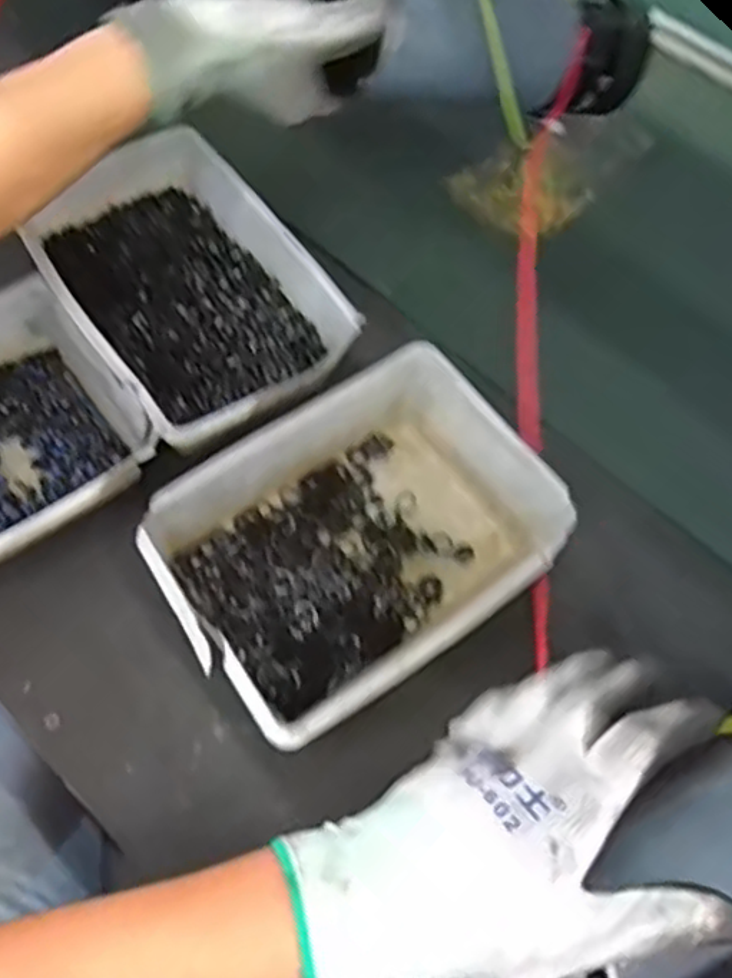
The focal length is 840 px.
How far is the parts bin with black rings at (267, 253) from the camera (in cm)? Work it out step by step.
Edges: (101, 160), (281, 406)
Real size ≈ 18.9 cm
Apparent size = √((281 − 101)² + (406 − 160)²) = 305 px
Depth = focal length × real size ÷ apparent size = 840 × 18.9 ÷ 305 = 52.1 cm
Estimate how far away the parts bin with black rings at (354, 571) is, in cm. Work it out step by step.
Edges: (196, 660), (524, 441)
Real size ≈ 21.0 cm
Apparent size = √((524 − 196)² + (660 − 441)²) = 394 px
Depth = focal length × real size ÷ apparent size = 840 × 21.0 ÷ 394 = 44.8 cm
